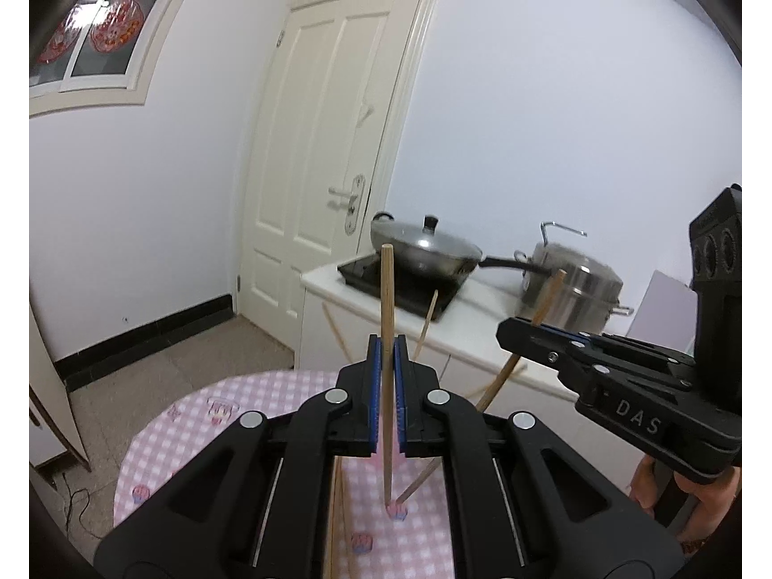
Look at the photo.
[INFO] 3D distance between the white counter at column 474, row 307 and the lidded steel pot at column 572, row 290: 28 cm
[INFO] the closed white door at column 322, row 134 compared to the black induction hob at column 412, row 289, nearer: The black induction hob
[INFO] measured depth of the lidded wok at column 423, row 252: 62 cm
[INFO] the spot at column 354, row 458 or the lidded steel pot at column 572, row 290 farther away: The lidded steel pot at column 572, row 290
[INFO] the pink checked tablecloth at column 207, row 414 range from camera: 30 cm
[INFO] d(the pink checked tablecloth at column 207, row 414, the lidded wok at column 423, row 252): 54 cm
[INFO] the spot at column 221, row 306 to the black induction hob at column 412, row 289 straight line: 152 cm
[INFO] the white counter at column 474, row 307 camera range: 73 cm
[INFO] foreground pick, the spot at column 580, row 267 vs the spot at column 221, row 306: The spot at column 580, row 267
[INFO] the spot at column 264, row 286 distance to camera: 148 cm
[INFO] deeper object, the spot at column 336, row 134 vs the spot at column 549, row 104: The spot at column 336, row 134
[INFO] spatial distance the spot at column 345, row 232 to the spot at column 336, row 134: 44 cm
